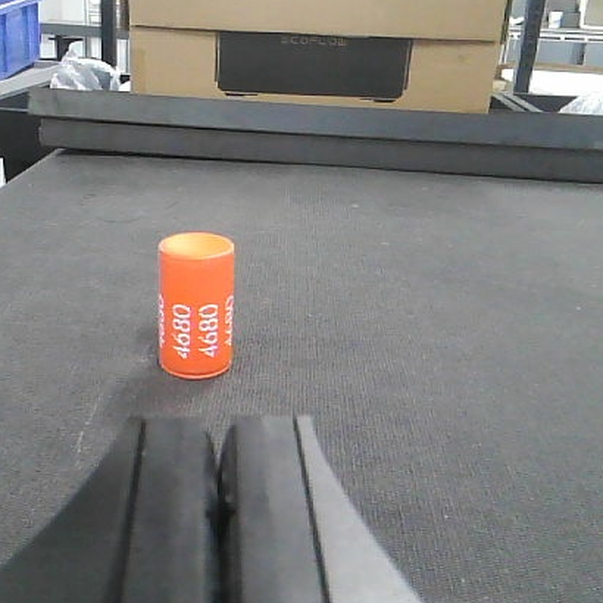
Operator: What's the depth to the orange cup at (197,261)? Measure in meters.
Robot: 0.407 meters
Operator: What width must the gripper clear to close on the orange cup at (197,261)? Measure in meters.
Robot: 0.043 meters
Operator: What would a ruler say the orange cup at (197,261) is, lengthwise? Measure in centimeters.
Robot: 8.7 centimeters
